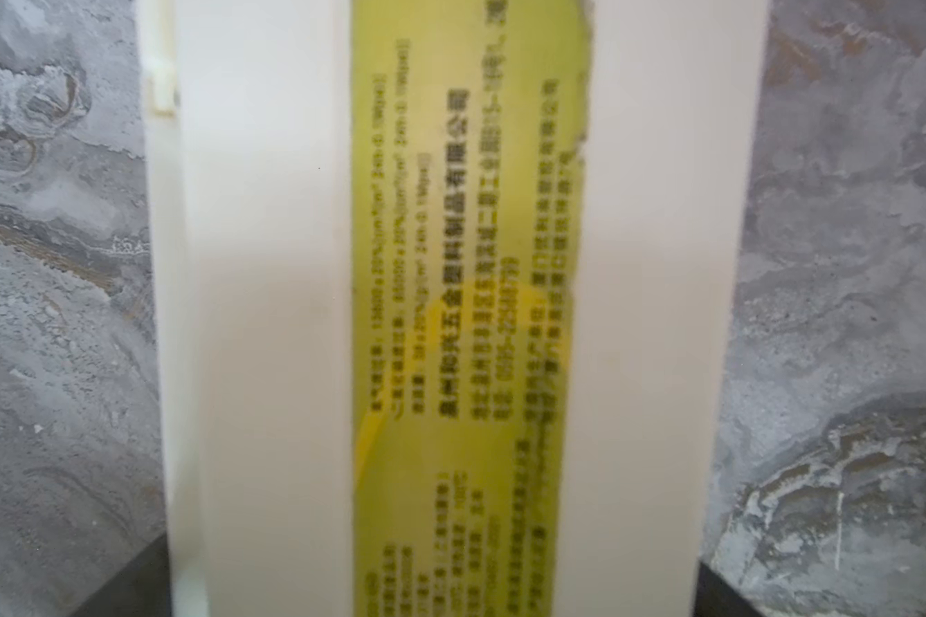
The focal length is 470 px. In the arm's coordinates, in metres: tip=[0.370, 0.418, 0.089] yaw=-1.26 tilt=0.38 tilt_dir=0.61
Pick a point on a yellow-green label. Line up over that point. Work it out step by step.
Yellow-green label: pixel (468, 39)
Where the gripper would land: (444, 426)
Offset right in the picture: about 0.009 m
Offset up in the picture: about 0.081 m
Picture right, in the arm's axes = (cos(yaw), sin(yaw)) = (cos(-1.26), sin(-1.26)) = (0.306, -0.952)
Picture up, in the arm's axes = (-sin(yaw), cos(yaw)) = (0.952, 0.306)
Move = offset right * picture right + offset up * picture up = 0.009 * (0.306, -0.952) + 0.081 * (0.952, 0.306) = (0.080, 0.016) m
Target = tip + move = (0.370, 0.418) + (0.080, 0.016) = (0.450, 0.434) m
Distance to move = sqrt(0.080^2 + 0.016^2) = 0.082 m
Already lined up (within 0.02 m)? 0.082 >= 0.02, so no
